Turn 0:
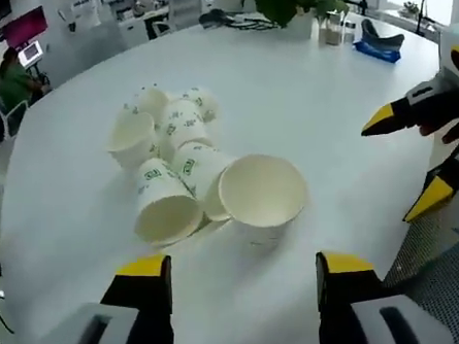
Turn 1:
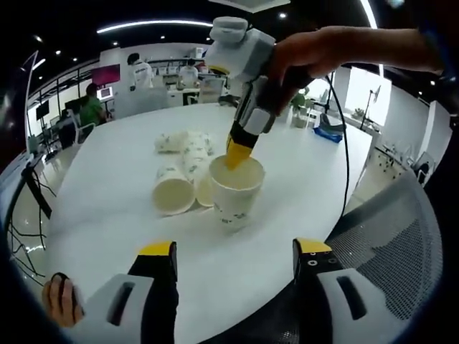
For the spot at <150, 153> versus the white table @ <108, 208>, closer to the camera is the white table @ <108, 208>.
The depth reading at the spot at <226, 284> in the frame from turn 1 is 15.8 cm.
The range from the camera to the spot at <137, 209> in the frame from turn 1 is 24.5 cm.
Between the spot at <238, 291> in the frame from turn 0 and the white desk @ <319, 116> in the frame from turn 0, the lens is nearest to the spot at <238, 291> in the frame from turn 0.
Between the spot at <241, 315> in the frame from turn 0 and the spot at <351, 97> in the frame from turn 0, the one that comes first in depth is the spot at <241, 315> in the frame from turn 0.
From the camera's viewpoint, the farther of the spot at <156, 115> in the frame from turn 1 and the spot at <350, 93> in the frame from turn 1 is the spot at <350, 93> in the frame from turn 1.
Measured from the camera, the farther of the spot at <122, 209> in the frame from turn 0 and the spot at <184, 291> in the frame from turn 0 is the spot at <122, 209> in the frame from turn 0.
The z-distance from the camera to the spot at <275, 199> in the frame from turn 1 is 30.2 cm.
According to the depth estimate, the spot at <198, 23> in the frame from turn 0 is 204.9 cm from the camera.
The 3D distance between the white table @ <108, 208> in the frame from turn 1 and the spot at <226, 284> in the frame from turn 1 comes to 26.8 cm.
